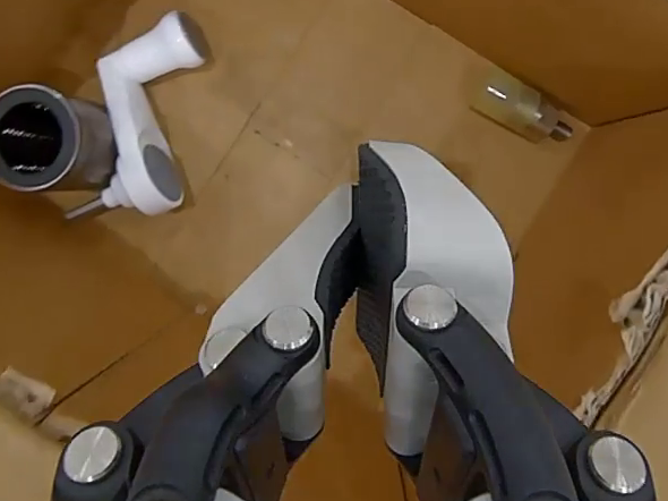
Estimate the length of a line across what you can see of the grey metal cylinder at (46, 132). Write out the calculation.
Actual size ≈ 5.0 cm
Endpoints: (46, 86), (46, 190)
Size in the image = 190 − 86 = 104 px
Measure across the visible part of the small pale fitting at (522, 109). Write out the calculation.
Actual size ≈ 6.3 cm
Endpoints: (477, 84), (570, 137)
Size in the image = √((570 − 477)² + (137 − 84)²) = 107 px
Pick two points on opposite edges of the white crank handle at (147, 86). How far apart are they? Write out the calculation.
Actual size ≈ 10.6 cm
Endpoints: (127, 205), (160, 19)
Size in the image = √((160 − 127)² + (205 − 19)²) = 189 px
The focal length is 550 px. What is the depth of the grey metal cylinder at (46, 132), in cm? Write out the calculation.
Depth = focal length × actual size ÷ size in the image = 550 × 5.0 ÷ 104 = 26.4 cm
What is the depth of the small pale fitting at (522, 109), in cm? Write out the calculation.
Depth = focal length × actual size ÷ size in the image = 550 × 6.3 ÷ 107 = 32.4 cm
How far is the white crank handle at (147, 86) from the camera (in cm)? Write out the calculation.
Depth = focal length × actual size ÷ size in the image = 550 × 10.6 ÷ 189 = 30.8 cm
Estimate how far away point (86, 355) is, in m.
0.222
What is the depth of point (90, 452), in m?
0.072
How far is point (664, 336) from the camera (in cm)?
16.4
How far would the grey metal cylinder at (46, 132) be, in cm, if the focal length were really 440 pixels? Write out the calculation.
Depth = focal length × actual size ÷ size in the image = 440 × 5.0 ÷ 104 = 21.2 cm
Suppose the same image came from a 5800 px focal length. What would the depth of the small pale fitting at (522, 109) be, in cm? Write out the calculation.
Depth = focal length × actual size ÷ size in the image = 5800 × 6.3 ÷ 107 = 341.5 cm
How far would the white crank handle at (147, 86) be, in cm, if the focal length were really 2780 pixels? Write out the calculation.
Depth = focal length × actual size ÷ size in the image = 2780 × 10.6 ÷ 189 = 155.9 cm
